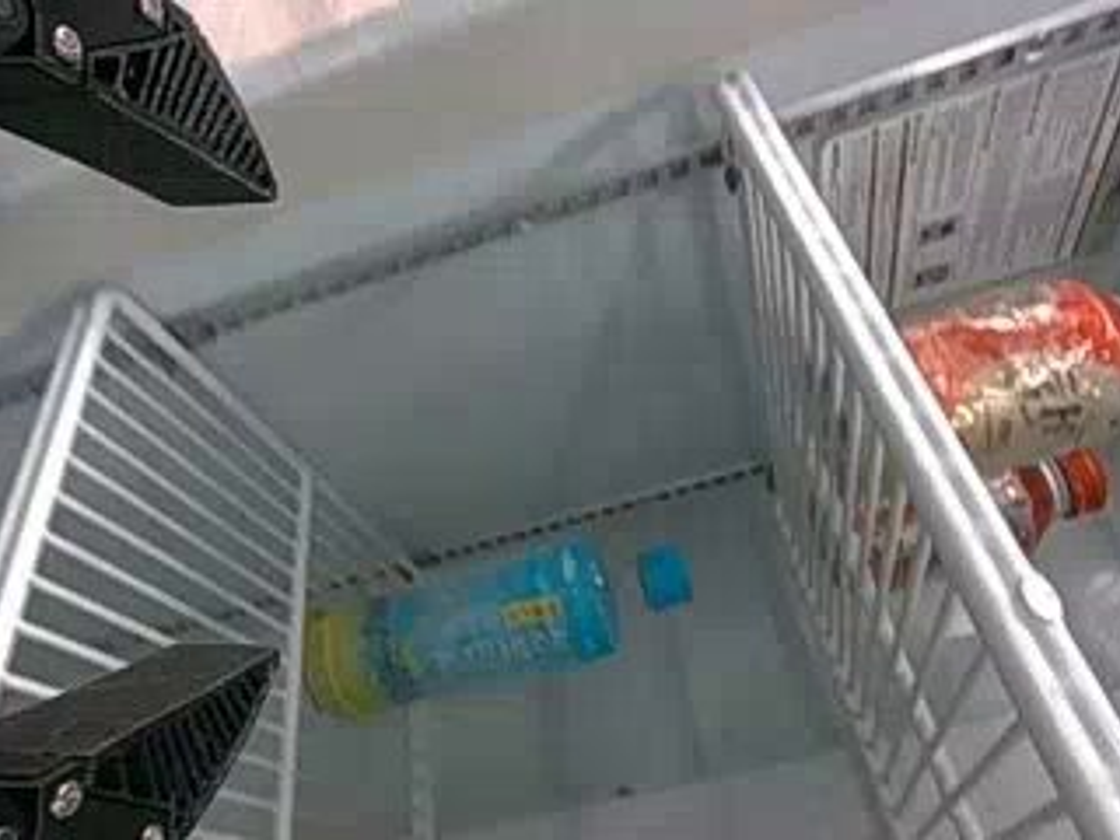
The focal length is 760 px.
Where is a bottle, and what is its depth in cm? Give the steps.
Pixel: (1041, 358)
Endpoints: (1051, 282), (1094, 441)
Apparent span = √((1094 − 1051)² + (441 − 282)²) = 165 px
Real span ≈ 5.8 cm
Distance from the camera = focal length × real span / apparent span = 760 × 5.8 / 165 = 26.7 cm
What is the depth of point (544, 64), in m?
0.298
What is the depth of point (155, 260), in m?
0.341
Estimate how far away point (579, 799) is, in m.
0.498
